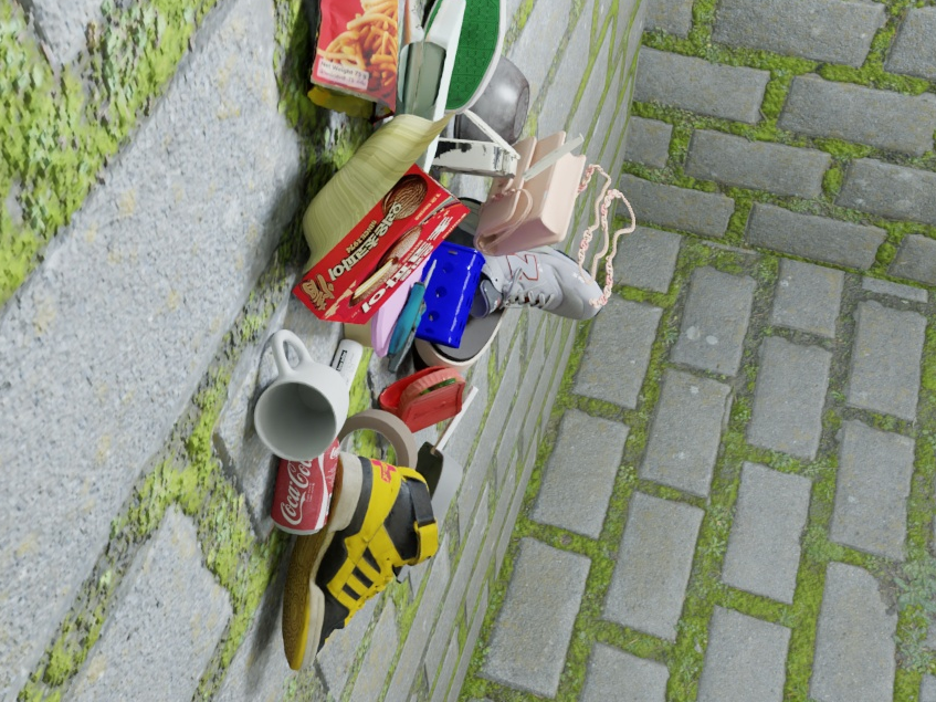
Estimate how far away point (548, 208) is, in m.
1.214
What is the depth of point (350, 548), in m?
0.985
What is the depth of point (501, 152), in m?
1.107
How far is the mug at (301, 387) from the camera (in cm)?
87.9
